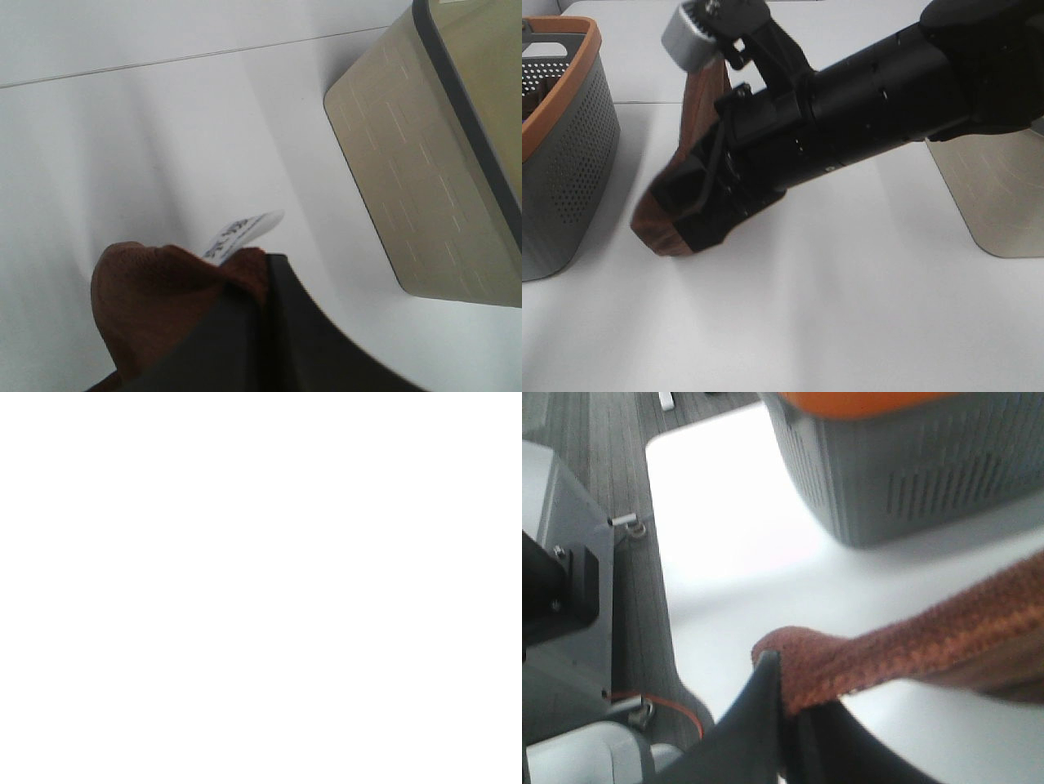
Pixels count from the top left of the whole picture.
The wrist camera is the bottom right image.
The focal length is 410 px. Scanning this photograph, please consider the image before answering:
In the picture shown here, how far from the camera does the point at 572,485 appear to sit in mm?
1242

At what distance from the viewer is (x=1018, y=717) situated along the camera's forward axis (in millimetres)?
286

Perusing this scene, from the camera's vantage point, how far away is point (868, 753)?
6.8 cm

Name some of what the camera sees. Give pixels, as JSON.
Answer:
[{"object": "towel", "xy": [914, 637]}]

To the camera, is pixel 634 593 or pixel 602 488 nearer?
pixel 634 593

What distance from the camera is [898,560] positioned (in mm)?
387

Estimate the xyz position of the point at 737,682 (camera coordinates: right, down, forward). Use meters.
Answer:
(-0.039, 0.093, 0.350)

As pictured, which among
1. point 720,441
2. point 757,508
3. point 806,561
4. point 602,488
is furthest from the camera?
point 602,488

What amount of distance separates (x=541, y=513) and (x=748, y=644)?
2.983ft

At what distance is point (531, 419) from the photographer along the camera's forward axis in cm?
206.2

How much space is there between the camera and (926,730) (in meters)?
0.29

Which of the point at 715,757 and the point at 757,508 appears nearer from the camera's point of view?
the point at 715,757

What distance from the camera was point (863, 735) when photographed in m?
0.07

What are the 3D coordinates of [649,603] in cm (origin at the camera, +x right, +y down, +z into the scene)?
(-42.7, 9.6, 130.1)

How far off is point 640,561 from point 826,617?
117.3 cm

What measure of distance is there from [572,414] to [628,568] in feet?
3.61

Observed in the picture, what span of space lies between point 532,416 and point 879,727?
241.0 cm

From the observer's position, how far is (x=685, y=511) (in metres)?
0.49
